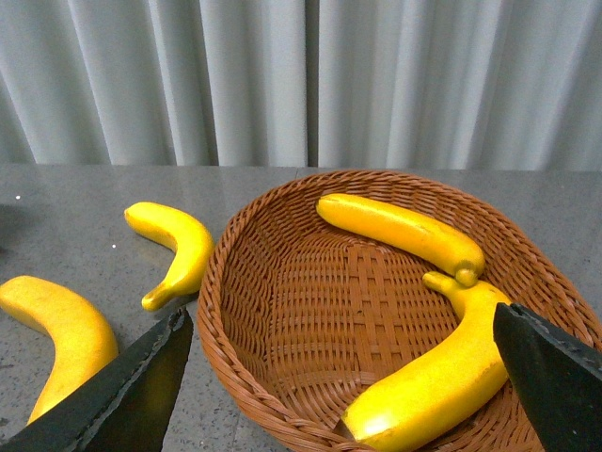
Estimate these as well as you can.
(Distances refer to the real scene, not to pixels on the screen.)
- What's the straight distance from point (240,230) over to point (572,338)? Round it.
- 27 cm.
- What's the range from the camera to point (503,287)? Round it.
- 30 cm.
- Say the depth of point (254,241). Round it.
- 34 cm.
